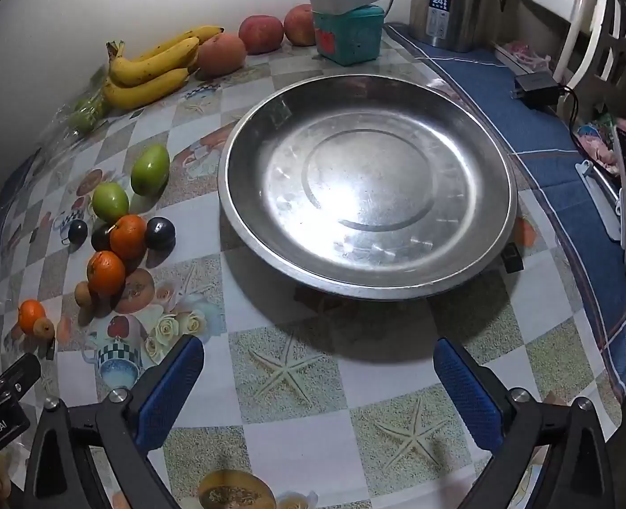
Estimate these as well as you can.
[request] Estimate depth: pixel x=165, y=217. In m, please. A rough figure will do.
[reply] 0.20 meters from the camera.
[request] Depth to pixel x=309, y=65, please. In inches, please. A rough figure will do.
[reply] Approximately 12 inches.
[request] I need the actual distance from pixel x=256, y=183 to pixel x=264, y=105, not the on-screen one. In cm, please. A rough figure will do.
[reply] ~8 centimeters
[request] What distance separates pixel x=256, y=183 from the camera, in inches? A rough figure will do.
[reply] Roughly 8 inches.
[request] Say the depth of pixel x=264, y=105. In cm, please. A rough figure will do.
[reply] Estimated at 22 centimeters.
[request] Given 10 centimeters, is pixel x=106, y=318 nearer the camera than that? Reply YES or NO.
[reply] NO
